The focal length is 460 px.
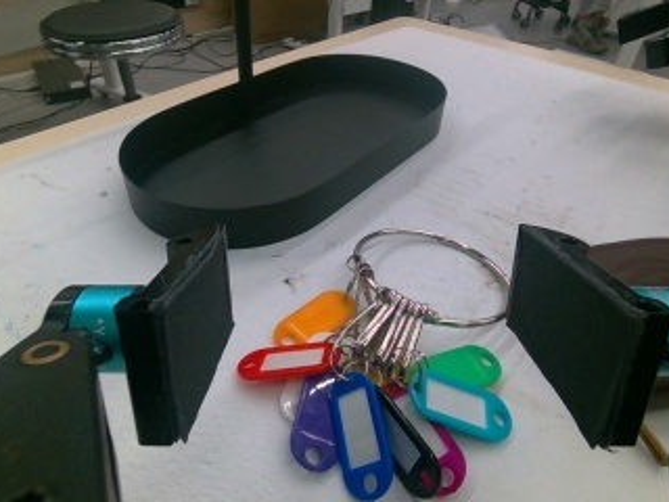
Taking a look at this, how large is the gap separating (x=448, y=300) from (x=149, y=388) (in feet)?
0.651

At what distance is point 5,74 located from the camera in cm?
201.5

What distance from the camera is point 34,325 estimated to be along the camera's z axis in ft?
0.736

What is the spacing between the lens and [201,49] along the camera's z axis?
240.5 centimetres

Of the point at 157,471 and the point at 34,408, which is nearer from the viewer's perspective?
the point at 34,408

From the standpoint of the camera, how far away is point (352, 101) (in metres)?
0.441

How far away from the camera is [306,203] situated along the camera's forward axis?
27.5cm

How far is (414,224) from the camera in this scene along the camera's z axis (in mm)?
299

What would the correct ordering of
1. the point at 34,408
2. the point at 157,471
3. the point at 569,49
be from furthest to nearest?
the point at 569,49, the point at 157,471, the point at 34,408

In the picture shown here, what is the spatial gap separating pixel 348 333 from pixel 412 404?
43 millimetres

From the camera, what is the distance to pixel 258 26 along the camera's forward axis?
2448 millimetres

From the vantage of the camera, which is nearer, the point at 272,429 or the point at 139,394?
the point at 139,394

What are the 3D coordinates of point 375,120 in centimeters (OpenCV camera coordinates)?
(3.7, -11.9, 41.2)

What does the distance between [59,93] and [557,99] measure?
2.005m

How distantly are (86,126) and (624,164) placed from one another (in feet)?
1.579

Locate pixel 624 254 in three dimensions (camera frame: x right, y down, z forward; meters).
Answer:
(0.154, 0.002, 0.241)

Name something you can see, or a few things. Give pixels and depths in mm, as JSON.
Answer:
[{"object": "white mat", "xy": [13, 260], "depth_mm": 259}]

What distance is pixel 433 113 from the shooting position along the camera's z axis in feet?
1.194
